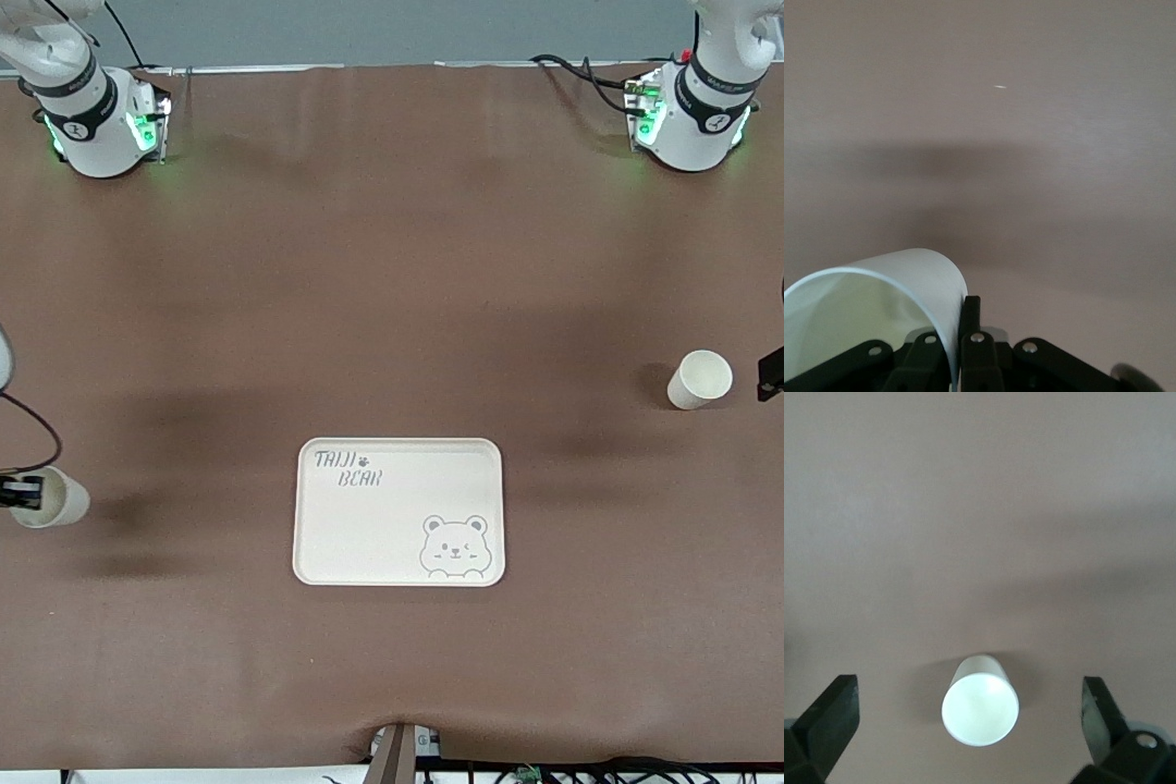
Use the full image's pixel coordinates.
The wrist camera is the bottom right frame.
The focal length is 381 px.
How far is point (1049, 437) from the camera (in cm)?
44.3
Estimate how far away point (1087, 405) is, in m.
0.44
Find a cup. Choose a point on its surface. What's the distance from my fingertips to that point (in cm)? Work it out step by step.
Where the fingertips would meet: at (970, 696), depth ≈ 16.4 cm
Cup: at (979, 699), depth ≈ 37.6 cm
Forward = object depth - fingertip depth = 37.6 - 16.4 = 21.2 cm
Right of the fingertips ≈ -0.4 cm
Down from the fingertips ≈ 8.3 cm
Total distance = √(forward² + right² + down²) = √(21.2² + (-0.4)² + 8.3²) = 22.8 cm
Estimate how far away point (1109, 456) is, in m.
0.45
